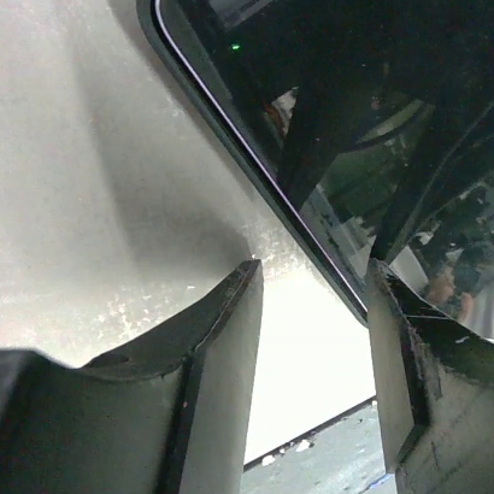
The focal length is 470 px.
**Question:** Distance between end-effector fingertips and the phone at pixel (364, 60)?
**Answer:** 6.8cm.

